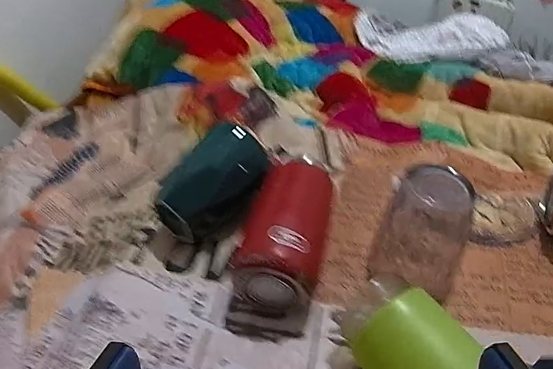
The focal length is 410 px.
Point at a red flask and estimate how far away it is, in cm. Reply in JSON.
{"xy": [277, 260], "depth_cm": 24.2}
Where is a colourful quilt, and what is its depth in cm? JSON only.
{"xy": [185, 30], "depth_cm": 66.4}
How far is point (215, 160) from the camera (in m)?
0.298
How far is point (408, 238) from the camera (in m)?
0.265
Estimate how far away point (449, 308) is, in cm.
29.0
